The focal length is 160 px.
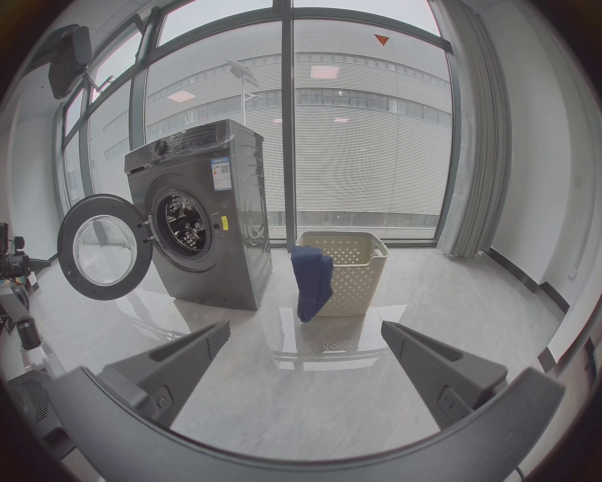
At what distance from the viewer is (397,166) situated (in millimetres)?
1138

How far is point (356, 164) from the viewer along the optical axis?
1153 mm

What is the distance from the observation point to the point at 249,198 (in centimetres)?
64.7

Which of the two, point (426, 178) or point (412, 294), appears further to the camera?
point (426, 178)

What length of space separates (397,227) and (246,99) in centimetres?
165.5

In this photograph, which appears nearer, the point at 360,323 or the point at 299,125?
the point at 360,323

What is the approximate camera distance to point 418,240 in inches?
54.43

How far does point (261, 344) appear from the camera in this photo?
614 mm

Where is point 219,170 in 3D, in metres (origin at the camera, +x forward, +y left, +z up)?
(0.483, 0.276, 0.235)

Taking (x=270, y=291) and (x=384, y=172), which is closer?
(x=270, y=291)

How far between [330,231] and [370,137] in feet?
2.830

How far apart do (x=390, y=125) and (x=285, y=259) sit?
1339mm

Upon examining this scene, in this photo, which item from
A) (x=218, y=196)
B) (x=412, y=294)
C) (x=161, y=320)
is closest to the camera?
(x=218, y=196)

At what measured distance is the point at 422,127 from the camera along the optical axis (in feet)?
3.195

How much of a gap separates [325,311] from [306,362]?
24.7cm

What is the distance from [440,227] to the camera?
1300mm

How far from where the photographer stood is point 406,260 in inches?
46.06

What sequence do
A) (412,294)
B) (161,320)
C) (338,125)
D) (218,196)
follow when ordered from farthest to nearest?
(338,125), (412,294), (161,320), (218,196)

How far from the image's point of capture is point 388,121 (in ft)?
3.238

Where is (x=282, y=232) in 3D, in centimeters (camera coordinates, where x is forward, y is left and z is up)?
(139.8, 16.2, 6.6)

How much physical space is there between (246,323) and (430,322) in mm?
918

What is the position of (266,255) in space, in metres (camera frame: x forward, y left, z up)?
(0.942, 0.202, -0.087)

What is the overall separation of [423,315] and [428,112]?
5.049ft
